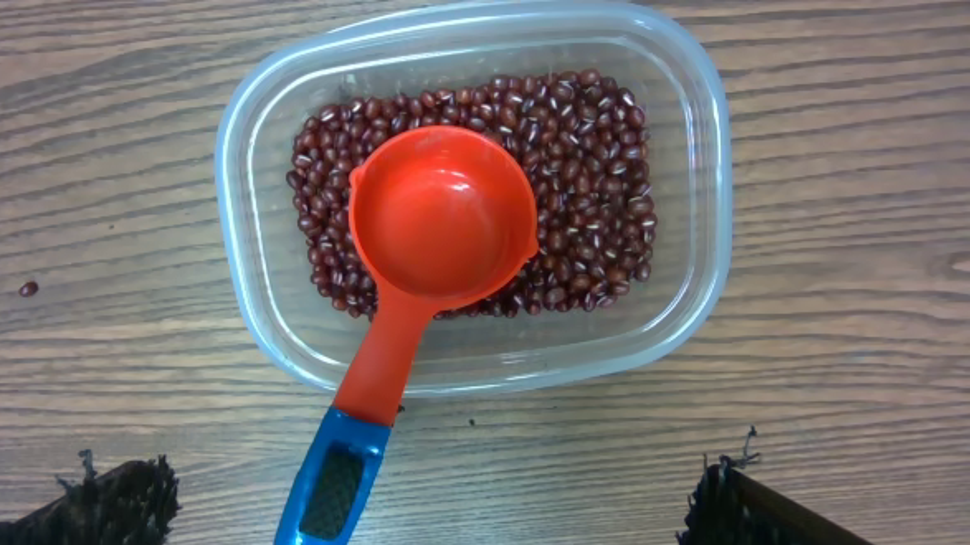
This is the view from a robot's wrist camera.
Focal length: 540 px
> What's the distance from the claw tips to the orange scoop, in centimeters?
around 11.6 centimetres
